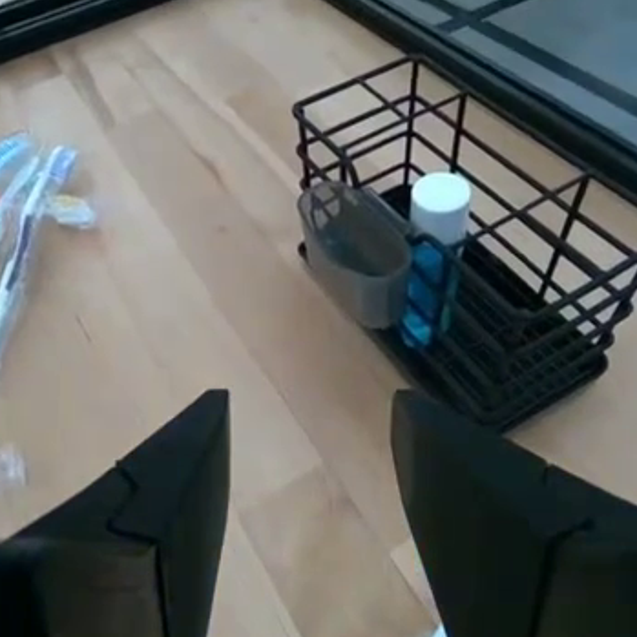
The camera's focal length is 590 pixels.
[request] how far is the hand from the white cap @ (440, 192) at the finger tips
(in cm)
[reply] Roughly 14.8 cm.
